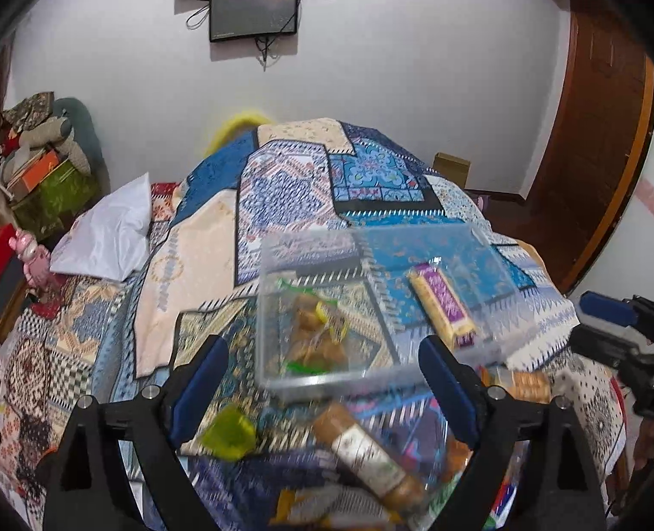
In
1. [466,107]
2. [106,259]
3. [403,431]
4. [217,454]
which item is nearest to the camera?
[217,454]

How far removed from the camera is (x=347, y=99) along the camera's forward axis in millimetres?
1153

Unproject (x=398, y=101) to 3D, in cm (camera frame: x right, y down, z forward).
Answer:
(38.8, -88.5, 118.4)

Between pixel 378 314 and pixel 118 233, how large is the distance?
0.745 m

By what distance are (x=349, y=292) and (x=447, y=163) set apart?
121.1cm

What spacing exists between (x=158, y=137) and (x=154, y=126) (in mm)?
68

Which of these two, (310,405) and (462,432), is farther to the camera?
(310,405)

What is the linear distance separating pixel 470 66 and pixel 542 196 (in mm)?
1178

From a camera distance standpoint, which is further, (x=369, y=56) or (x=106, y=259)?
(x=369, y=56)

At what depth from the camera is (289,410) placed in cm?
21.4

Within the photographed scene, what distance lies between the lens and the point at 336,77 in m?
1.057

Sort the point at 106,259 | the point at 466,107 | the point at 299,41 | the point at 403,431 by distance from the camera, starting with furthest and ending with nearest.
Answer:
the point at 466,107 > the point at 299,41 > the point at 106,259 > the point at 403,431

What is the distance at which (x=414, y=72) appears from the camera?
106.1cm

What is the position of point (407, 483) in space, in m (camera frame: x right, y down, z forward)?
(0.060, 0.161, 0.138)

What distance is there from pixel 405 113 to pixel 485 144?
0.670 metres

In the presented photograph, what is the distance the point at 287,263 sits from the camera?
340 mm

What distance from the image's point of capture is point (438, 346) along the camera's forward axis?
96 mm

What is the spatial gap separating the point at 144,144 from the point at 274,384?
1.503 meters

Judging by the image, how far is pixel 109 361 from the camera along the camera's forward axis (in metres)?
0.257

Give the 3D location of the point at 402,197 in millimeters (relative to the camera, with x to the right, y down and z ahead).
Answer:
(150, -136, 501)

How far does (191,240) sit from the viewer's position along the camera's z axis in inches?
14.49

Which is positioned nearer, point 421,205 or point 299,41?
point 421,205

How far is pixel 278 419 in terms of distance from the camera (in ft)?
0.682
